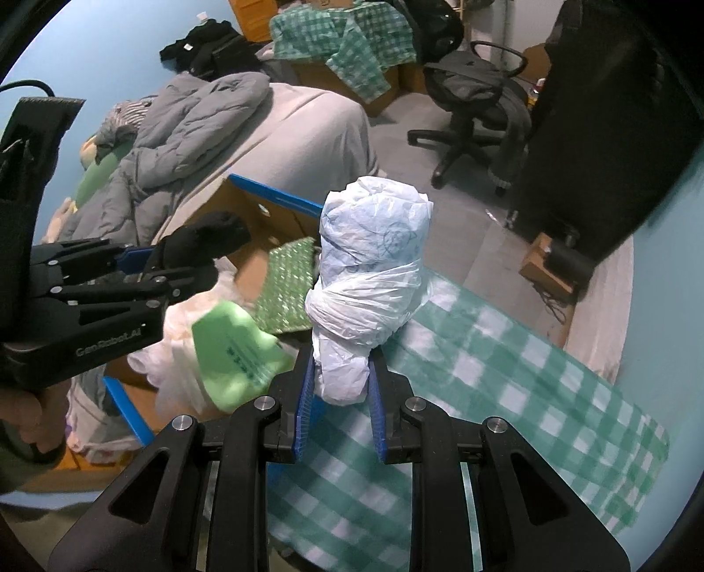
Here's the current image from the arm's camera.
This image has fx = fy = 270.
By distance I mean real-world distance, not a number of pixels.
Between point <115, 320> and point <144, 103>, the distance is 58.7 inches.
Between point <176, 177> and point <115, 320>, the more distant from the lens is point <176, 177>.
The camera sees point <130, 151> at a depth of 27.8 inches.
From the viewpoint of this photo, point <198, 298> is 9.5 inches away.
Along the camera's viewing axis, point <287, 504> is 9.3 inches out.
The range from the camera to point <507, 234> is 40.7 inches.
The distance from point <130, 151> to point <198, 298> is 37.9 inches.
